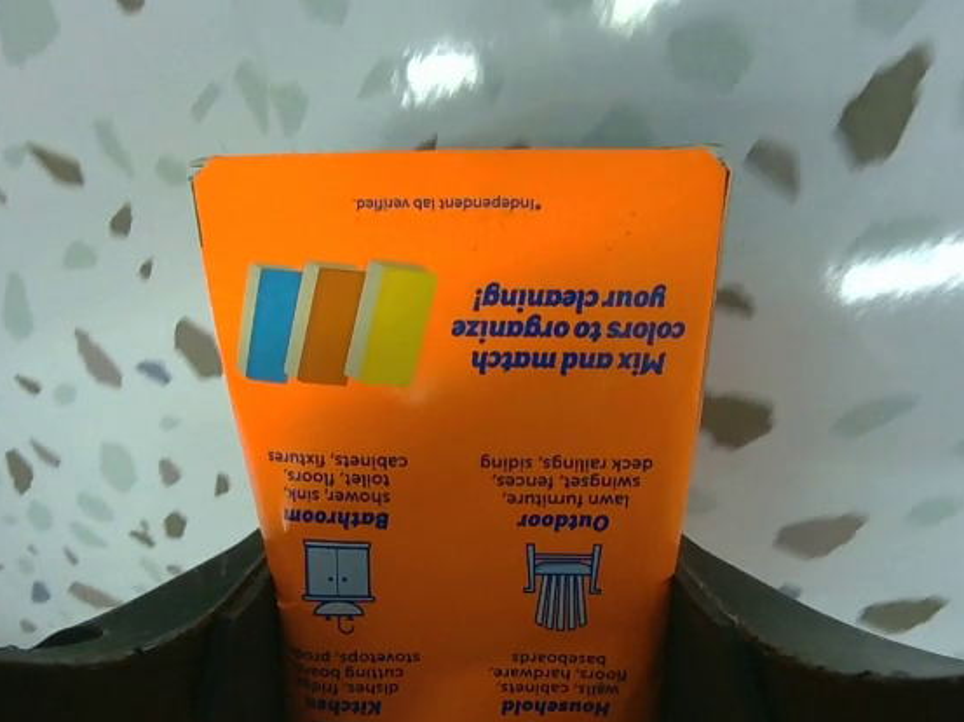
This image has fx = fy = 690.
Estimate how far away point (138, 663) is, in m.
0.061
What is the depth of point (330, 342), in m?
0.091
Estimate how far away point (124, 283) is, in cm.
19.6
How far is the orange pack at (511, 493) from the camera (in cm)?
9.8
